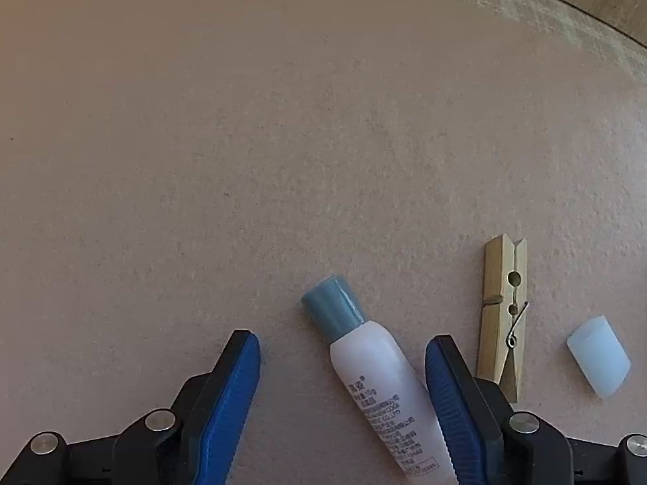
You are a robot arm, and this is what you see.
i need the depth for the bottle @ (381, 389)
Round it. ~11cm
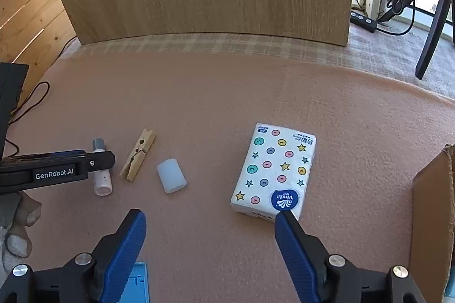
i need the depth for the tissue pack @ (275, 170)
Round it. ~17cm
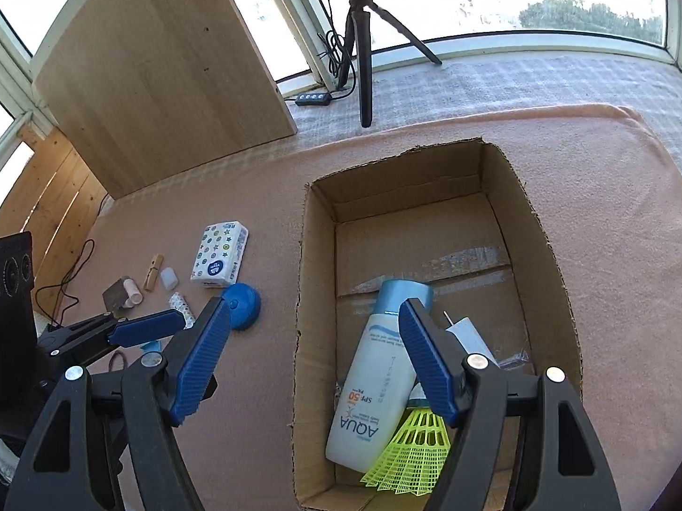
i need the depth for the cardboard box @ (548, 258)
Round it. ~14cm
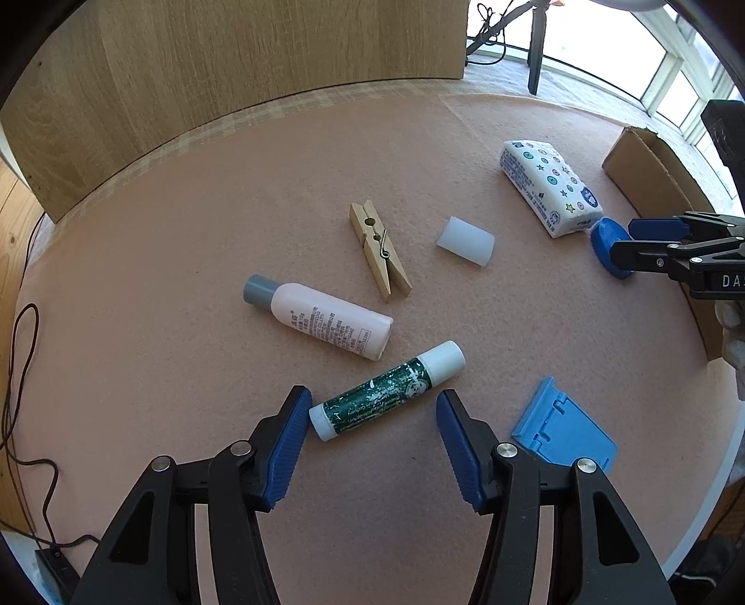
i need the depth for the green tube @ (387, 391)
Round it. ~11cm
